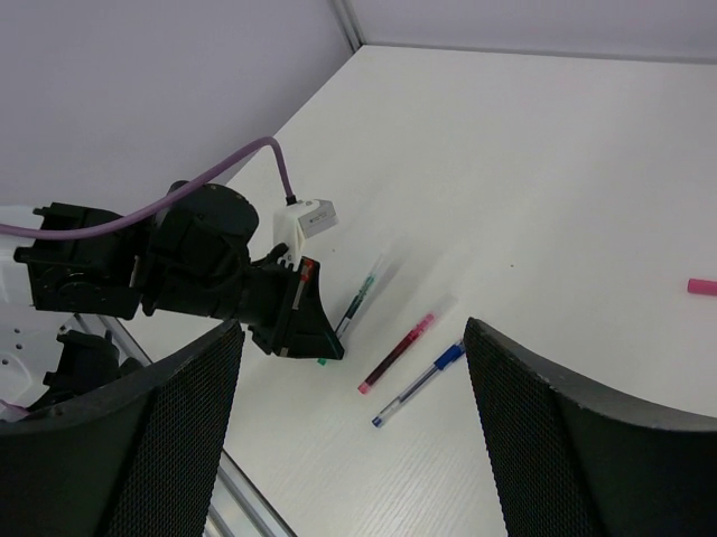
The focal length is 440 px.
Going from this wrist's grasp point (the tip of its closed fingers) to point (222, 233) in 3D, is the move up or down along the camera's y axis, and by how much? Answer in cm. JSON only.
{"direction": "up", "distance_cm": 4.8}

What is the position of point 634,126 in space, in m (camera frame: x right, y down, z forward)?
(0.331, -0.170, 0.517)

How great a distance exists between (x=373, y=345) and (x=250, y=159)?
1.596ft

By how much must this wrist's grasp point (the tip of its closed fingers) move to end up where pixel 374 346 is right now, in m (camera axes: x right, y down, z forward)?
(0.022, 0.064, 0.335)

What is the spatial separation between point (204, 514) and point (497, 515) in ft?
1.027

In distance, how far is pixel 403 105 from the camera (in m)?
0.724

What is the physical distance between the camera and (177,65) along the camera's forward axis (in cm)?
72.5

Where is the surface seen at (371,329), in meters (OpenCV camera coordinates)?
(0.017, 0.068, 0.498)

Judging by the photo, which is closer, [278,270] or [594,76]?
[278,270]

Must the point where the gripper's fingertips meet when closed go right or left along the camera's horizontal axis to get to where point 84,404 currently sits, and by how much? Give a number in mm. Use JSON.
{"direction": "left", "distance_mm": 49}

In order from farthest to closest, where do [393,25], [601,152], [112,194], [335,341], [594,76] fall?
[393,25] > [112,194] > [594,76] > [601,152] > [335,341]

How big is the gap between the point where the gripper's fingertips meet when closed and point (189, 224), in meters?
0.221

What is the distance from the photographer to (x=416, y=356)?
0.457 meters

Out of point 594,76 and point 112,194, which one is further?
point 112,194

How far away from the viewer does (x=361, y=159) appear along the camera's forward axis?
0.684 meters

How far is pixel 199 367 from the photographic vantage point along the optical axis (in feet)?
0.361

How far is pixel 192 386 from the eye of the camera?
0.344 feet

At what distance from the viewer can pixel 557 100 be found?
0.594 metres

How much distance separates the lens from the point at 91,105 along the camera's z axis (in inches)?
26.03

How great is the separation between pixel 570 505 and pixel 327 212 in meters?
0.357

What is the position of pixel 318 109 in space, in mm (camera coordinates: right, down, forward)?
(-71, -302, 823)

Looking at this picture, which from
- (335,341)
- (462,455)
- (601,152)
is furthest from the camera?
(601,152)

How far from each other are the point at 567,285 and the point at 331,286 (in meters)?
0.272

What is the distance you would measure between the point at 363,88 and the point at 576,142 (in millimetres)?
410

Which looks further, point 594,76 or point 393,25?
point 393,25

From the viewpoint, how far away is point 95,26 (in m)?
0.629

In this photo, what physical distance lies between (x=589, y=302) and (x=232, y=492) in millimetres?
405
